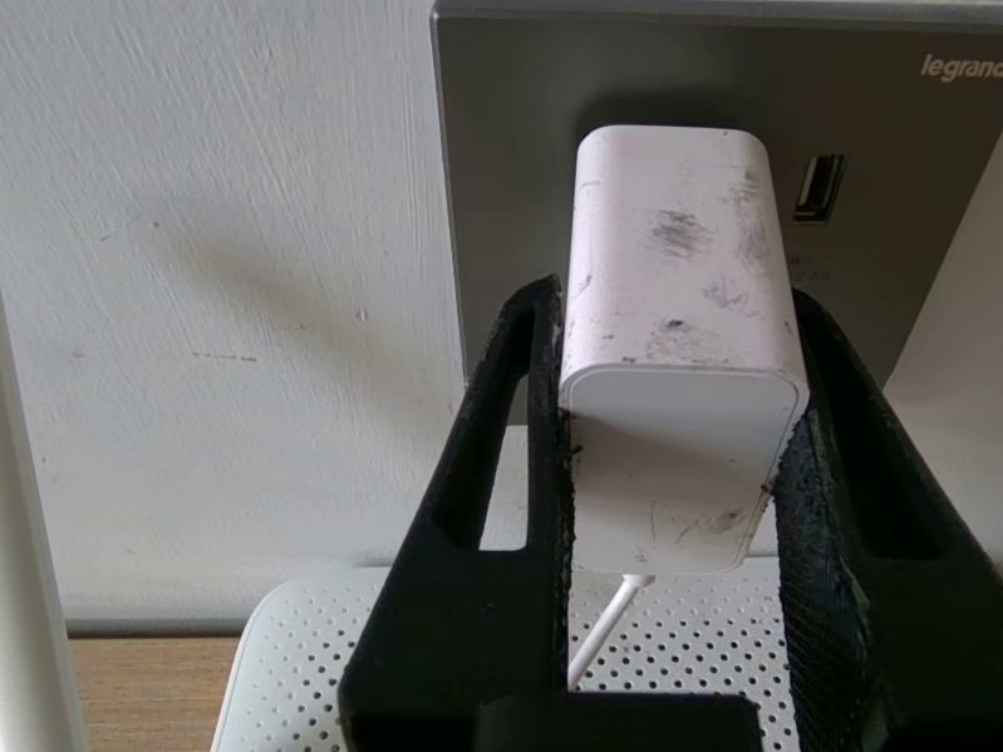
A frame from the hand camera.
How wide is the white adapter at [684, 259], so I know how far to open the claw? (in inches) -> 1.1 inches.
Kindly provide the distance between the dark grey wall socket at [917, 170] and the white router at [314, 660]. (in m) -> 0.176 metres.
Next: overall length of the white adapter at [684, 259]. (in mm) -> 68 millimetres.
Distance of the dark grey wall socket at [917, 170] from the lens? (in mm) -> 131 millimetres.
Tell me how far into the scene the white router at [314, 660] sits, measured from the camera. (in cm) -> 20.1 centimetres.
